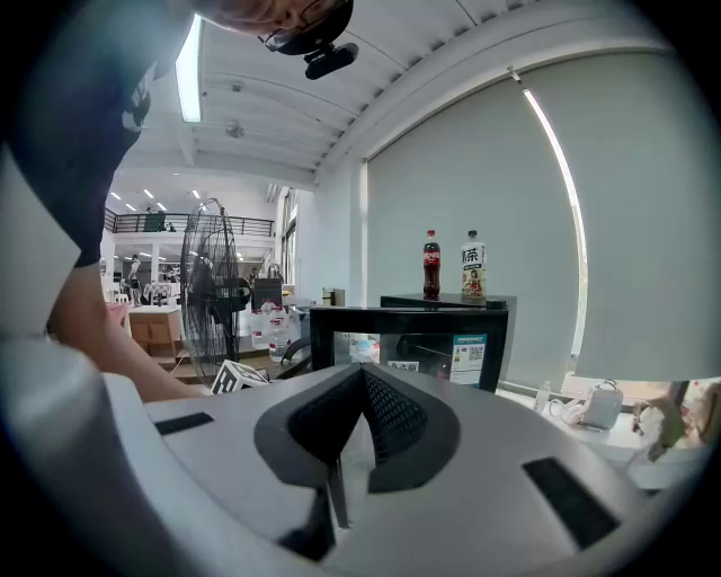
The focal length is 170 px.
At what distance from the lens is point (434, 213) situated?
122.9 centimetres

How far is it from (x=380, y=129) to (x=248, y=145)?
1840mm

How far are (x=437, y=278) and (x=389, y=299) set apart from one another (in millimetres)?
208

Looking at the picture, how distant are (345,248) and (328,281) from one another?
58.8 cm

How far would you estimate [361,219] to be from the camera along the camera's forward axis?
1.886 metres

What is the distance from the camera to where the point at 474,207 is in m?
0.973

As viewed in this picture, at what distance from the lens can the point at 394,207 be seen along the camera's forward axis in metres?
1.566

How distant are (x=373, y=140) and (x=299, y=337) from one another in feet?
7.255

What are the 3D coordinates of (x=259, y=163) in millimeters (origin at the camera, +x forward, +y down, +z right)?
(2112, -1856, -1653)

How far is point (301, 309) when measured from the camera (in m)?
1.740

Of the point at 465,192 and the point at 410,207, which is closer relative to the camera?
the point at 465,192

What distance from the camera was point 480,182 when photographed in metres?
0.915

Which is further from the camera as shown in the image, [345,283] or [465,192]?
[345,283]

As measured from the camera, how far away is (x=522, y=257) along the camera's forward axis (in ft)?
2.502

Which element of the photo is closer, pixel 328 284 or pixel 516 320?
pixel 516 320

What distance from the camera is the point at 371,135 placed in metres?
1.555

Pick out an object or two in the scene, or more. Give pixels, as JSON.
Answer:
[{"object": "fridge", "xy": [412, 338]}]

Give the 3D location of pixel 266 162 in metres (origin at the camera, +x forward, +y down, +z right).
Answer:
(2.169, -1.900, -1.569)
